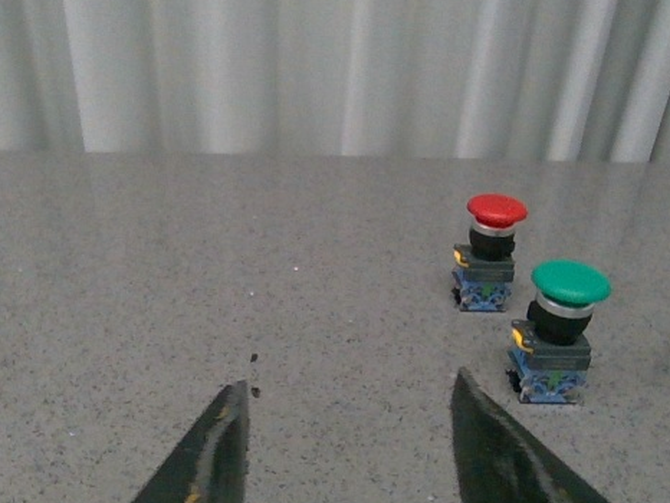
Operator: What is the current distance between the fingertips and the green-capped button at x=560, y=331? Roughly is fine. Tell me briefly.
Robot: approx 23 cm
